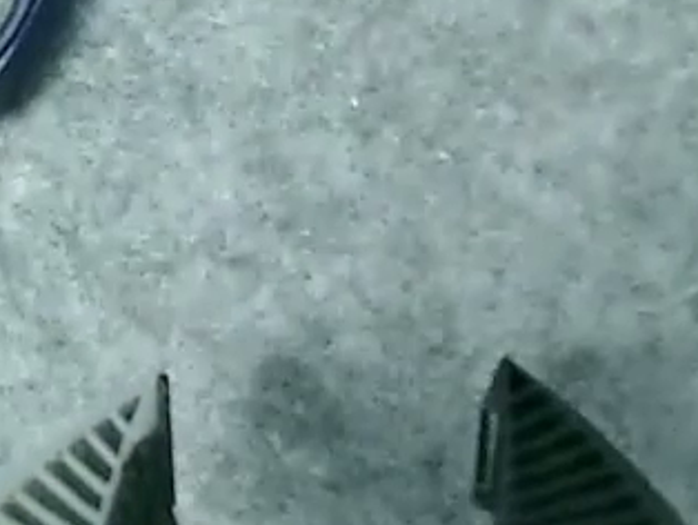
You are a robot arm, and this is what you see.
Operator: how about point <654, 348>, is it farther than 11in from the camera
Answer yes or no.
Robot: no
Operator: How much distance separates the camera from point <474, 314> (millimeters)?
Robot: 127mm
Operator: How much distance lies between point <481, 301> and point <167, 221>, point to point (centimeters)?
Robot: 4.1cm
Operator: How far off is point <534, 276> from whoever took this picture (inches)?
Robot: 5.0in
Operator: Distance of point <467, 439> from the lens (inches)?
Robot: 5.1in
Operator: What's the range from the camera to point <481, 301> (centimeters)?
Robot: 12.7cm
